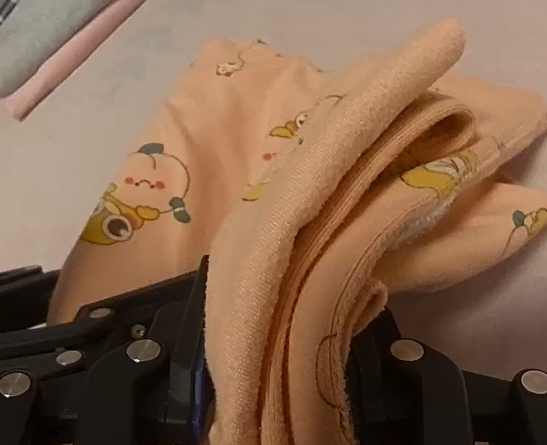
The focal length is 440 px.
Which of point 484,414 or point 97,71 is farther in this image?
point 97,71

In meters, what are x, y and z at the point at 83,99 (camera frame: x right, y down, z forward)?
(-0.174, -0.108, 0.362)

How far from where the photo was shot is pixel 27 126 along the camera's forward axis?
1.315 feet

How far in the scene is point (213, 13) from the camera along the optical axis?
0.334 metres

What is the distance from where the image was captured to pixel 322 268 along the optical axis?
3.28 inches

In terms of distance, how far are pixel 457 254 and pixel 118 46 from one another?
0.396 metres

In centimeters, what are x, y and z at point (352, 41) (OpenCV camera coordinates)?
(4.6, -10.3, 23.2)

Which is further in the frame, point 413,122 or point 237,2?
point 237,2

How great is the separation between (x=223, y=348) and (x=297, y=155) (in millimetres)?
40

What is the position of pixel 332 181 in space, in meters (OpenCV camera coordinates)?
(0.011, -0.008, 0.084)

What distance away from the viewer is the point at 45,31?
1.316 feet

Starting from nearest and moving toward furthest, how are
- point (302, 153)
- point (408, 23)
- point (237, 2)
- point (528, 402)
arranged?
1. point (528, 402)
2. point (302, 153)
3. point (408, 23)
4. point (237, 2)

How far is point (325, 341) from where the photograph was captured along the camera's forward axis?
0.079 m

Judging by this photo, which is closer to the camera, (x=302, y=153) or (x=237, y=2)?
(x=302, y=153)

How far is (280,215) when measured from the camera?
0.081m

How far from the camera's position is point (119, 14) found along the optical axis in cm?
42.4

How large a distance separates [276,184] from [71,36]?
44.0cm

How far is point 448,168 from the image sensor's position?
101 mm

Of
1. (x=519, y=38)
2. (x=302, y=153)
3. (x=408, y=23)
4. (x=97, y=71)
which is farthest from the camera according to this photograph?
(x=97, y=71)

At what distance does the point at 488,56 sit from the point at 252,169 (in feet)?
0.409

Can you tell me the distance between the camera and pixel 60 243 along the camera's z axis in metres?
0.259

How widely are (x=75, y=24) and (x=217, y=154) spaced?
35.3 cm

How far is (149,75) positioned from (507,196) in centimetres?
29.0
